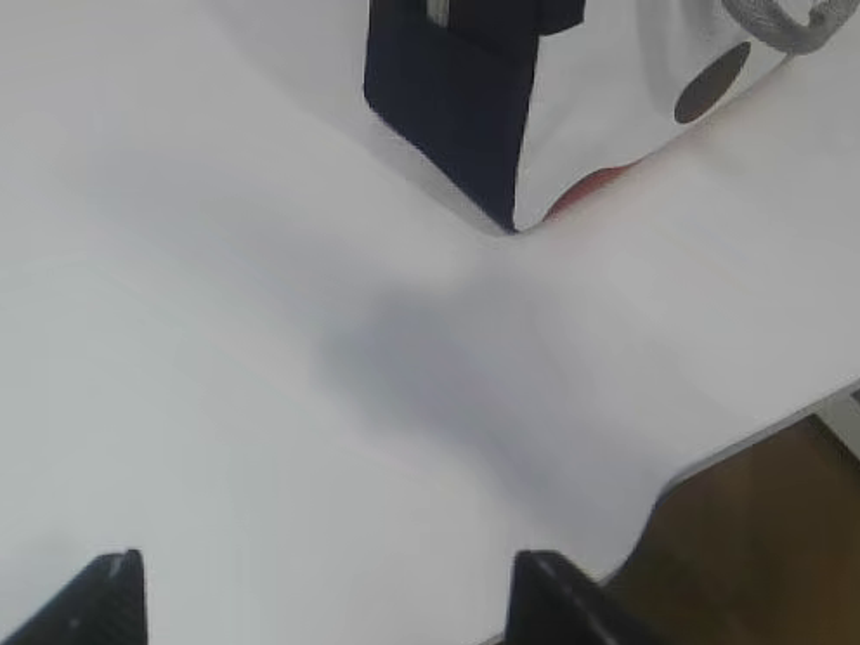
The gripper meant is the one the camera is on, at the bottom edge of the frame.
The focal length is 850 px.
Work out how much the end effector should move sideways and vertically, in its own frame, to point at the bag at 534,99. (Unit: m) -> right 0.097 m / up 0.060 m
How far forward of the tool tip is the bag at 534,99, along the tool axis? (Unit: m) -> roughly 0.311 m
